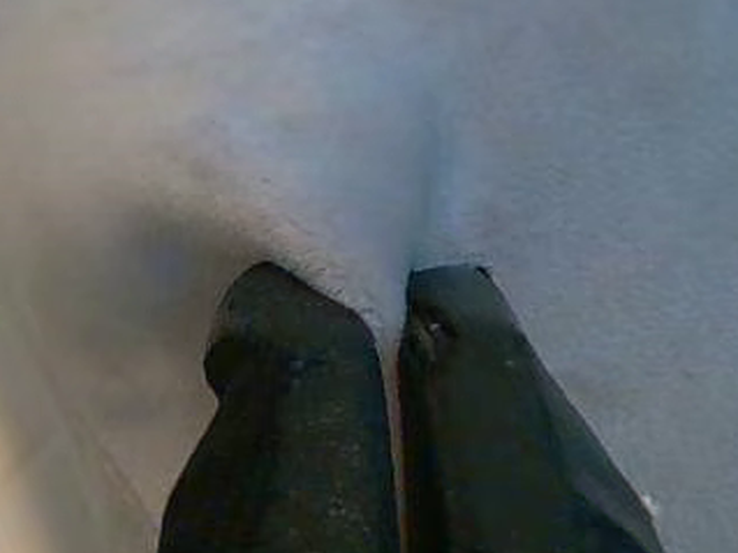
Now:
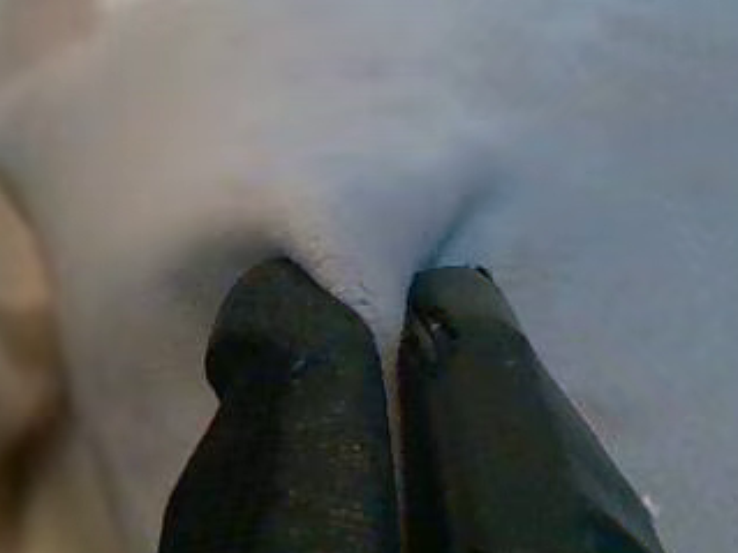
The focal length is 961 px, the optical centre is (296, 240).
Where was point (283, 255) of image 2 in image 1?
moved
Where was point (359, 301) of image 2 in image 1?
moved
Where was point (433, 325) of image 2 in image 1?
on the gripper
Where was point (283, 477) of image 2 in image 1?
on the gripper
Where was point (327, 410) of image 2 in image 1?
on the gripper
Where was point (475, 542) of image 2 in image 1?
on the gripper
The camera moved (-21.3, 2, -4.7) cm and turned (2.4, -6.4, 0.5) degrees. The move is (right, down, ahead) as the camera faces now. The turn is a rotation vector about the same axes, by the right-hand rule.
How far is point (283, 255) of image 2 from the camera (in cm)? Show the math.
In image 1: it moved, so can't triangulate
Estimated depth ≈ 9.1 cm
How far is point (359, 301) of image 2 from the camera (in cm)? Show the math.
In image 1: it moved, so can't triangulate
Estimated depth ≈ 8.4 cm
